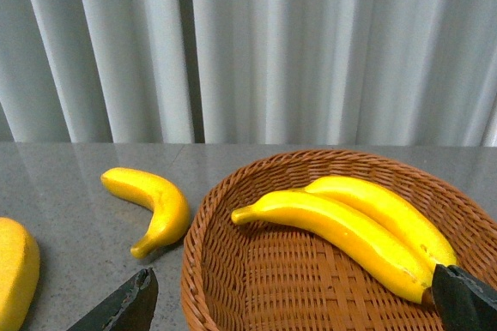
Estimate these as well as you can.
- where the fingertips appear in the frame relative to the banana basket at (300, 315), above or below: above
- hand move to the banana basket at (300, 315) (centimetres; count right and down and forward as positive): +2.6, +15.2, +11.7
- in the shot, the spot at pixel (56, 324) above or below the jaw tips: below
